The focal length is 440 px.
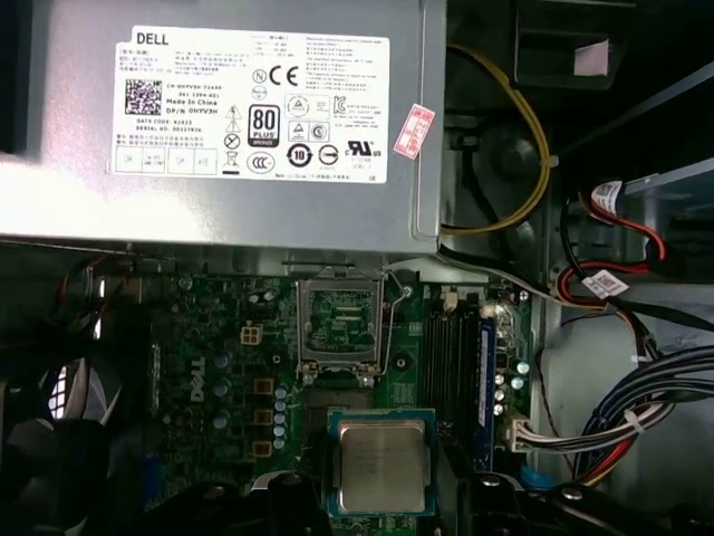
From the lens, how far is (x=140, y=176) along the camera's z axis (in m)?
0.123

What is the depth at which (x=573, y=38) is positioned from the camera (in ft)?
0.435

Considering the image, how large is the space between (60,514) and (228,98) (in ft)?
0.494

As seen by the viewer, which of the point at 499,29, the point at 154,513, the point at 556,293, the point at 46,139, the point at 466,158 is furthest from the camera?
the point at 466,158

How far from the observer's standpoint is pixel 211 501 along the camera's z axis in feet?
0.318

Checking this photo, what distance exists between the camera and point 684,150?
17.9 cm

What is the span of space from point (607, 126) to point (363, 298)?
16.3cm

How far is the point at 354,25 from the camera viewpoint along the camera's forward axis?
0.413ft

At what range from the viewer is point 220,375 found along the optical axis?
263mm

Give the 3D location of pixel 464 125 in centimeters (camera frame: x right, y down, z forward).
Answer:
(6.9, -9.5, 28.2)

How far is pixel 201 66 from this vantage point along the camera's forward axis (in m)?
0.124

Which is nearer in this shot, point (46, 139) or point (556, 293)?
point (46, 139)

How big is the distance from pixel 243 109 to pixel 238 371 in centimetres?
17.8

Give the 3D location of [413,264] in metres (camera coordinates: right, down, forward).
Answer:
(0.035, -0.006, 0.279)

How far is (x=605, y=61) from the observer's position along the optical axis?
13.2 cm

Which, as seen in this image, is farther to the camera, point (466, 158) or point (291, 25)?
point (466, 158)

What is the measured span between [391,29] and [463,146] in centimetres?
16.4
